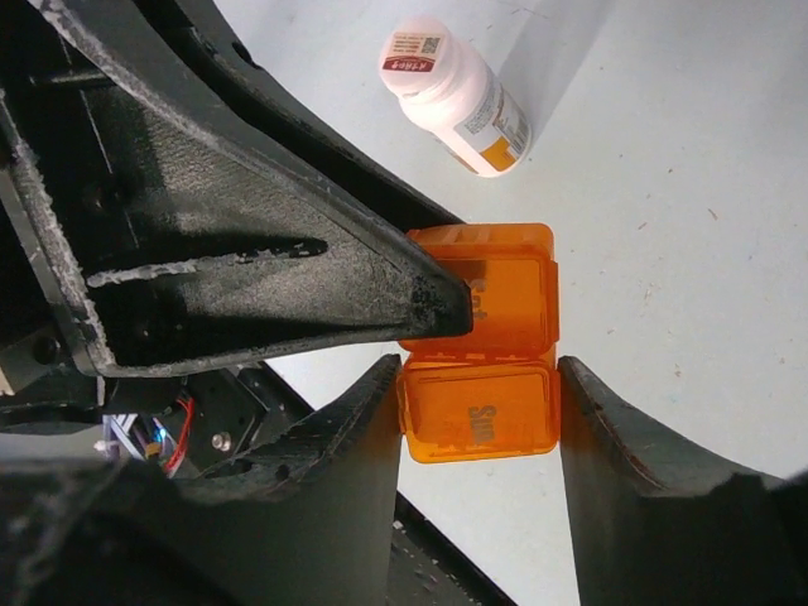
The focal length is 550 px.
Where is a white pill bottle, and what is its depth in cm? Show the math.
Position in the image: (455, 101)
Opposite edges: (424, 128), (487, 66)
Size in pixels = sqrt((487 - 424)**2 + (128 - 66)**2) = 88 px
Real size ~ 4.5 cm
Distance from the camera = focal length * real size / size in pixels = 550 * 4.5 / 88 = 28.1 cm
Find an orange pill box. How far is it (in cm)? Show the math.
Position in the image: (477, 381)
Opposite edges: (476, 225), (479, 459)
Size in pixels = sqrt((479 - 476)**2 + (459 - 225)**2) = 234 px
Real size ~ 5.7 cm
Distance from the camera = focal length * real size / size in pixels = 550 * 5.7 / 234 = 13.4 cm
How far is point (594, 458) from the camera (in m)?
0.10
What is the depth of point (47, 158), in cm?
10.4
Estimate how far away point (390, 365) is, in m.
0.13
